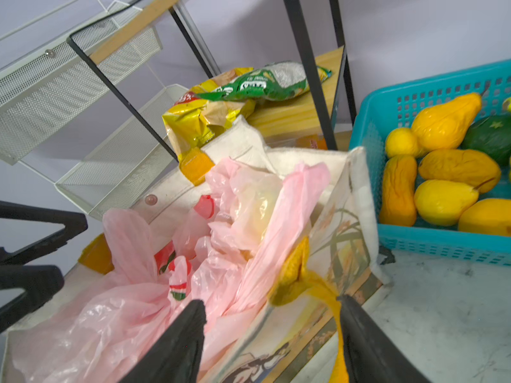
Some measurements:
**How far in front of the tool tip does the teal plastic basket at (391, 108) sit along the gripper's axis, ignoring sideways offset in mm? No need to be exact.**
~320 millimeters

**How should I move — left/right, up/down — so the gripper aims at the teal plastic basket in mm? No need to be exact.**
213 millimeters to the right, 32 millimeters up

